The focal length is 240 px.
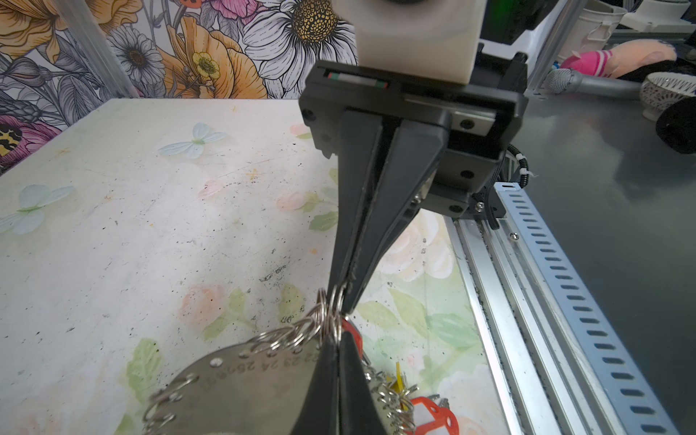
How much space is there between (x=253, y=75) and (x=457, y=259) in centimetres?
60.6

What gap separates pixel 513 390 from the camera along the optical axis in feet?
0.697

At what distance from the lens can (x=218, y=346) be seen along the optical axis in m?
0.232

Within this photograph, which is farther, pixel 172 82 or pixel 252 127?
pixel 172 82

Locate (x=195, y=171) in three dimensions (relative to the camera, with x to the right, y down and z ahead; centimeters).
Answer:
(-23.5, -5.8, 40.3)

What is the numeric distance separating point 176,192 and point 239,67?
38.2 cm

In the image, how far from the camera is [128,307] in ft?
0.847

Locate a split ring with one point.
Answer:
(323, 305)

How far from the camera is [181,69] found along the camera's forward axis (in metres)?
0.613

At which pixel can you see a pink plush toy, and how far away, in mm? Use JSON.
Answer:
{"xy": [617, 56], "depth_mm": 516}

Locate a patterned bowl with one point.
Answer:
[666,88]

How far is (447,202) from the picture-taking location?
13.7 centimetres

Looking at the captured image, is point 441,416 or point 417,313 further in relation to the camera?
point 417,313

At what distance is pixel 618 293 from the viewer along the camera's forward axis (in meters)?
0.261

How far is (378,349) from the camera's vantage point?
0.228 metres

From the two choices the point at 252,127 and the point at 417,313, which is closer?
the point at 417,313

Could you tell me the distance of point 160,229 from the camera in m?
0.325

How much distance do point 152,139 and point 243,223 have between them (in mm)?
302

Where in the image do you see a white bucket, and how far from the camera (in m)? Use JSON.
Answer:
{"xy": [598, 23], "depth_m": 0.572}

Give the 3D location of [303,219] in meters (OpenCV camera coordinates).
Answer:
(-0.048, 0.013, 0.332)

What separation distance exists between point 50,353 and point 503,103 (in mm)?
402
